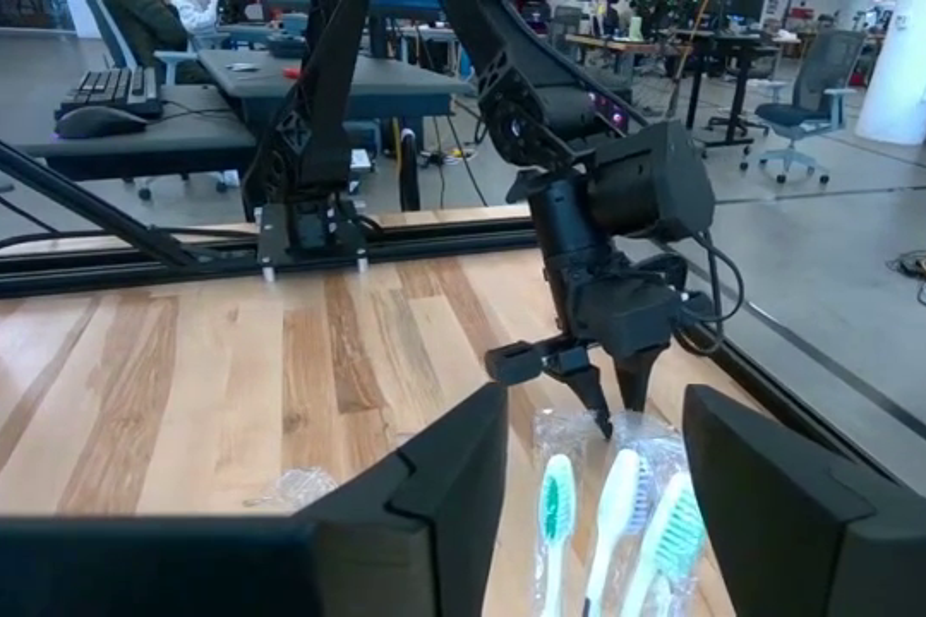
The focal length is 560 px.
Relative to the jaws and in their own frame, the green toothbrush near (556, 513) is 1 cm left, 8 cm down and 7 cm forward.
